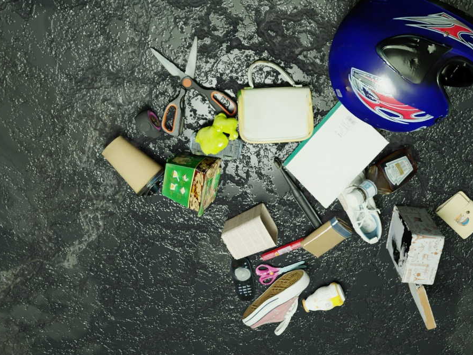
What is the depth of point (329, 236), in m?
1.204
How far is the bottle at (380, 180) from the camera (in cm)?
110.9
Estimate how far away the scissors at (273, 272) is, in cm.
128.3
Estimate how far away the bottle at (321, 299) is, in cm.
129.1
